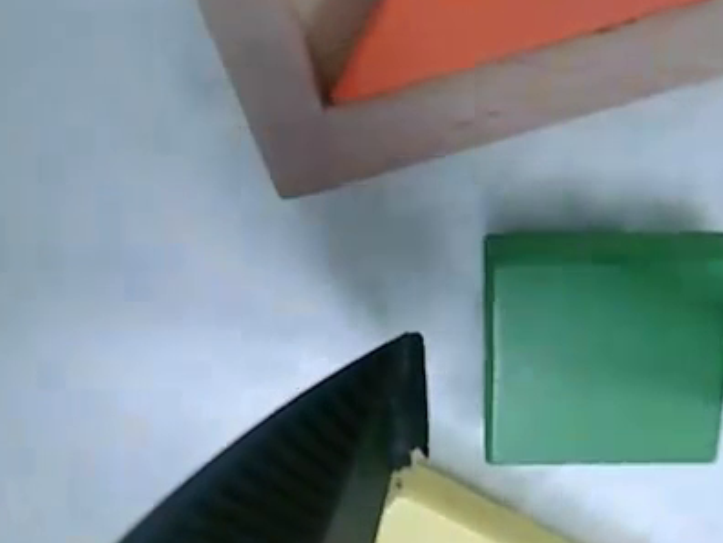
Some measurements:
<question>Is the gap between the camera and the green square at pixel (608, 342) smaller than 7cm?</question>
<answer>no</answer>
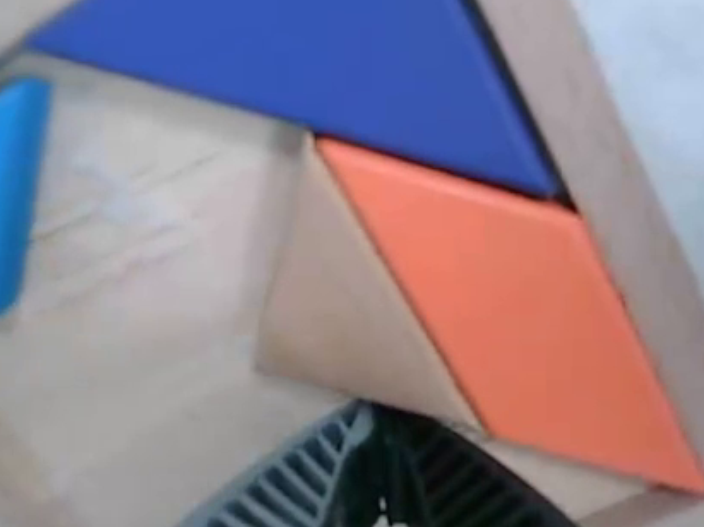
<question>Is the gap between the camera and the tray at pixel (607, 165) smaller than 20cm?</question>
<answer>yes</answer>
